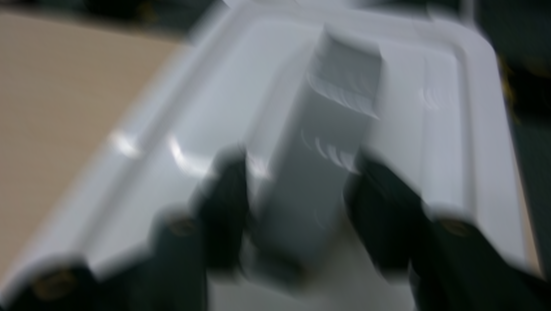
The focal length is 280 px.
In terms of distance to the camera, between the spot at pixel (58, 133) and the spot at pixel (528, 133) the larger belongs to the spot at pixel (528, 133).
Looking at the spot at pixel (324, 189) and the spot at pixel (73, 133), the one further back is the spot at pixel (73, 133).
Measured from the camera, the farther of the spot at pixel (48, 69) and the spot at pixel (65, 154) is the spot at pixel (48, 69).
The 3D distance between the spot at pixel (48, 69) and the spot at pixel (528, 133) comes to 1362 mm.
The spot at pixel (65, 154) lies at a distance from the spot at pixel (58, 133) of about 33 mm.
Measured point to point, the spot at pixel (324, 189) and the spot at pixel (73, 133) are 309 mm apart.
